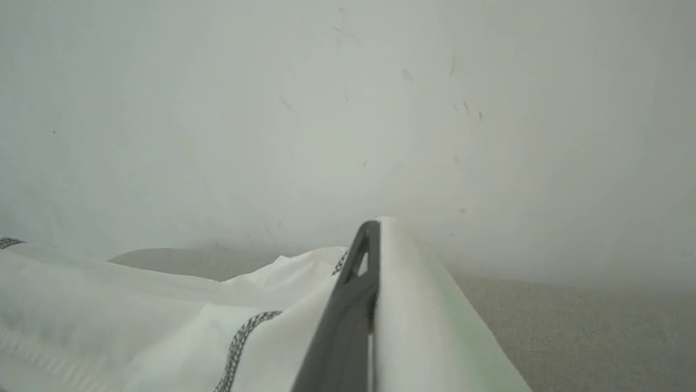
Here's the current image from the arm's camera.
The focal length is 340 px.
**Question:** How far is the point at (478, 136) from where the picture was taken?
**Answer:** 45.4 cm from the camera.

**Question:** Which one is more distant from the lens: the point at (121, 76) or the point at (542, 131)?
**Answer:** The point at (121, 76) is farther.

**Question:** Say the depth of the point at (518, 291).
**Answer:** Roughly 42.0 cm from the viewpoint.

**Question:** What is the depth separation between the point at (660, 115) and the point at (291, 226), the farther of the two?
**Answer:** Roughly 31.8 cm.

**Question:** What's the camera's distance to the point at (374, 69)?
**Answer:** Roughly 47.0 cm from the viewpoint.

